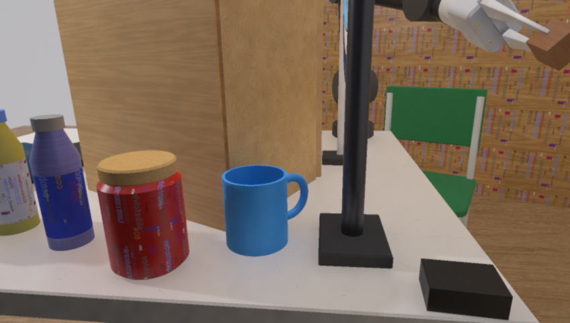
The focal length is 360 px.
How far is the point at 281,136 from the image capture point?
0.498m

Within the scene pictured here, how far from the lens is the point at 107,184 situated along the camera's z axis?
0.321m

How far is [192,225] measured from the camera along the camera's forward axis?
0.457 metres

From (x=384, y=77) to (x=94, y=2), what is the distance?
8.414ft

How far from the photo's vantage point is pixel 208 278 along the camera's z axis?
1.140ft

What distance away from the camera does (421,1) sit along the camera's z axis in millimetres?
625

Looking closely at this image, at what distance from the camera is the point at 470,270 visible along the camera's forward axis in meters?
0.314

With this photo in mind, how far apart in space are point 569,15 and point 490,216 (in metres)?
1.265

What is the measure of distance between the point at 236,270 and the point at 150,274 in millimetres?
80

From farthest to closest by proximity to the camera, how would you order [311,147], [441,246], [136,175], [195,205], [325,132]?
[325,132], [311,147], [195,205], [441,246], [136,175]

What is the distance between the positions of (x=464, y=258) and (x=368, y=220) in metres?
0.106

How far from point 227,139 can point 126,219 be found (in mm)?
134

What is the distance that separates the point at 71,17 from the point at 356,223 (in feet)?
1.500

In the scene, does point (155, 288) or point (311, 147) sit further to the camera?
point (311, 147)

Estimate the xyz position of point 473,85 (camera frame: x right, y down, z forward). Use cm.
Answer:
(128.3, -51.5, 247.8)

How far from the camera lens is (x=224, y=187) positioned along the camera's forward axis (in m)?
0.382

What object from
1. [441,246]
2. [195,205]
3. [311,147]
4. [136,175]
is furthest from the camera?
[311,147]

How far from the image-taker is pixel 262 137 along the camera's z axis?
46.0 cm

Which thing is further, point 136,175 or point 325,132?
point 325,132

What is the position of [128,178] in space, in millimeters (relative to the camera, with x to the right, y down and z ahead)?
(-135, 15, 315)

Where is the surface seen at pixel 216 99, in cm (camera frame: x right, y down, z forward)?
(-7.4, -6.7, 39.2)

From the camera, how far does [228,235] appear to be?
0.396m

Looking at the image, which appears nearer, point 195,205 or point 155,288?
point 155,288
